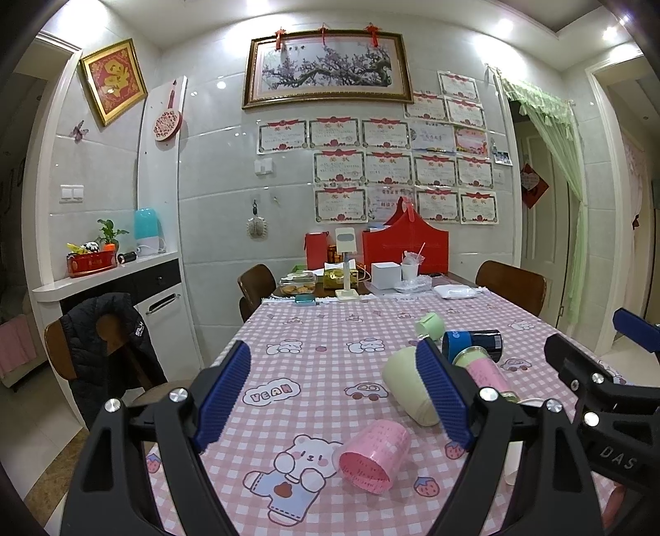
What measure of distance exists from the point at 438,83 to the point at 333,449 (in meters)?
1.780

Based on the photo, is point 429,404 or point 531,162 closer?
point 429,404

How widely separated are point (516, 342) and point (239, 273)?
4.427ft

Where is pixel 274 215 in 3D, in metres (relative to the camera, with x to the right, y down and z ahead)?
(-0.310, -0.326, 1.326)

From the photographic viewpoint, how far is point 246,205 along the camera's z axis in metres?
1.311

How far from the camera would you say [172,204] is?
1.276 metres

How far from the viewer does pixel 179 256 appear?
1.353m

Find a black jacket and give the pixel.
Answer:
(85, 345)

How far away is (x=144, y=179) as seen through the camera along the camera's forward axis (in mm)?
1220

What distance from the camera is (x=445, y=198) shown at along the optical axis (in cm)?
129.8

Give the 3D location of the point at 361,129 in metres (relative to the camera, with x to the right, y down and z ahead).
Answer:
(0.160, -0.801, 1.222)

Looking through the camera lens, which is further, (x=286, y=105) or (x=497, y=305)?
(x=286, y=105)

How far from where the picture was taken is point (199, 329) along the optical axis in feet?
4.836

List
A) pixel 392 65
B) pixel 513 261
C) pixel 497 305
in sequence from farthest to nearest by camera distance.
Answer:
pixel 513 261 → pixel 392 65 → pixel 497 305

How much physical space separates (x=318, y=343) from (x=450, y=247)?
111.8 cm

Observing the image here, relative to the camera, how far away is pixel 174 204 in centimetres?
127.8

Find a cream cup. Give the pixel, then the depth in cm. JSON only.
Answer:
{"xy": [408, 382], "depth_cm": 30.6}

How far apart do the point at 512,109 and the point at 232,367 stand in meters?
2.153

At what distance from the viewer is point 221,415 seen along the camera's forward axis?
0.253 feet

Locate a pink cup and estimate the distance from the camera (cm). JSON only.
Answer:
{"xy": [373, 456], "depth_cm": 19.3}
